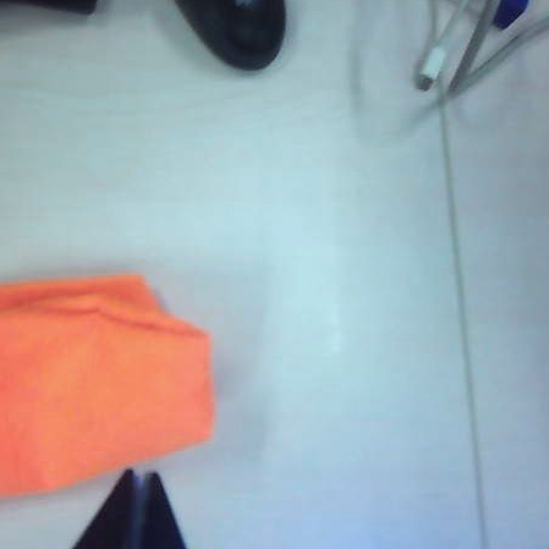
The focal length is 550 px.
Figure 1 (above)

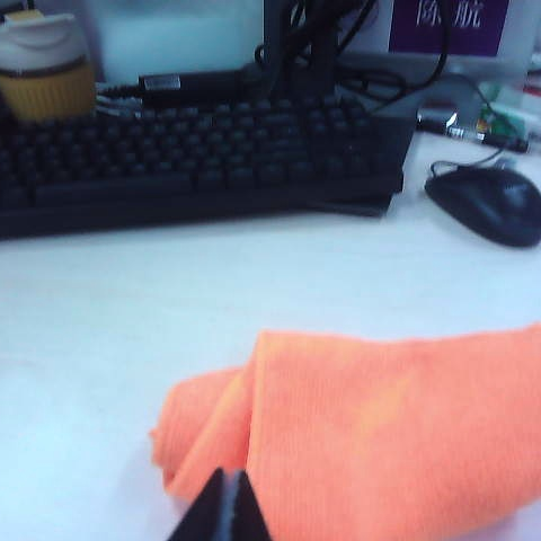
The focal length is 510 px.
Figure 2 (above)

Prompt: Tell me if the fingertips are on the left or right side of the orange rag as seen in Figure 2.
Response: left

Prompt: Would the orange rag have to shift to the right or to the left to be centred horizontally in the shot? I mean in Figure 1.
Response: right

